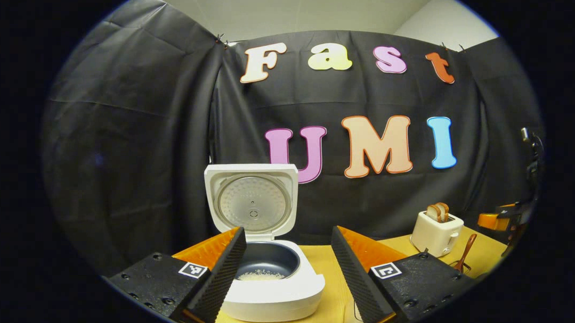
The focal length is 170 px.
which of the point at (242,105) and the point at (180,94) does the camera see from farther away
point at (242,105)
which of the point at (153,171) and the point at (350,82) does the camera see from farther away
point at (350,82)
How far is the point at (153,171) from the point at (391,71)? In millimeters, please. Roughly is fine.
1201
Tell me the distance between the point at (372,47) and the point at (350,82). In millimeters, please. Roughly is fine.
337
